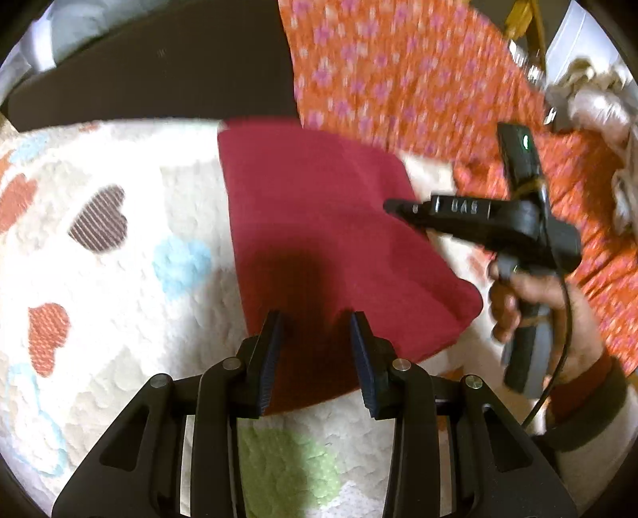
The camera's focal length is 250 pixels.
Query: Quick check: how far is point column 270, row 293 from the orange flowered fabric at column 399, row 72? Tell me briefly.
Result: Close to 42.0 cm.
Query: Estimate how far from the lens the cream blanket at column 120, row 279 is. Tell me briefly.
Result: Looks like 14.7 cm.
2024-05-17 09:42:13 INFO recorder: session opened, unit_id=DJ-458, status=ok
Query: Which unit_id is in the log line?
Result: DJ-458
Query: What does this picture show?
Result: A wrist-camera view of black gripper jaws over a dark red cloth on a white patterned quilt, with a person's hand holding a black handheld device on the right.
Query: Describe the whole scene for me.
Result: A folded dark red cloth lies on a light quilt with hearts and other coloured shapes, and two black gripper fingers reach in from the bottom. On the right a hand grips a black device with a cable, and an orange floral cloth is spread behind it. A dark brown surface and some grey material are at the top left.
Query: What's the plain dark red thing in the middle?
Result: It's a piece of folded cloth.
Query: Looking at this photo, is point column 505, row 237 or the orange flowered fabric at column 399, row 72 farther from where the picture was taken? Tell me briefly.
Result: The orange flowered fabric at column 399, row 72.
